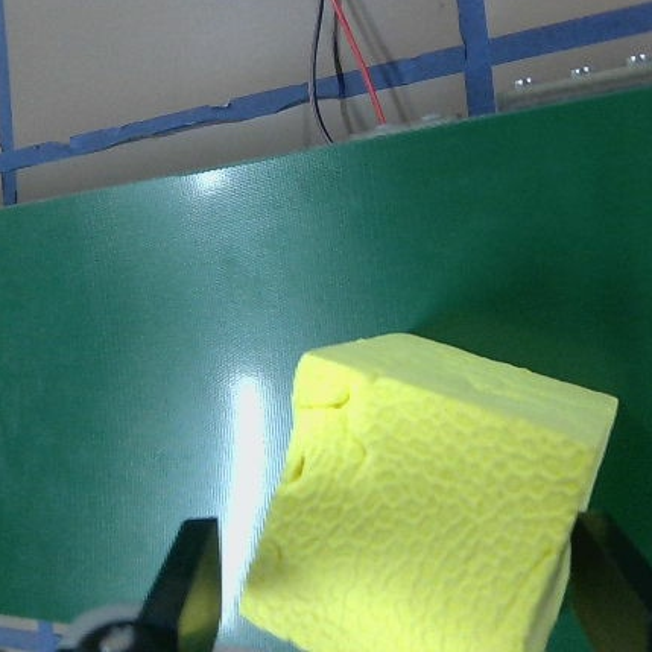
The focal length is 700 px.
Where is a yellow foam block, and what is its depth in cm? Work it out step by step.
Location: (439, 470)
Opposite edges: (285, 471), (565, 552)
Apparent size = √((565 - 285)² + (552 - 471)²) = 291 px
Actual size ≈ 5.8 cm
Distance from the camera = focal length · actual size / apparent size = 700 · 5.8 / 291 = 14.0 cm
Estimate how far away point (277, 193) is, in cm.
21.7
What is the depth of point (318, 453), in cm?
14.8
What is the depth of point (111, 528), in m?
0.240
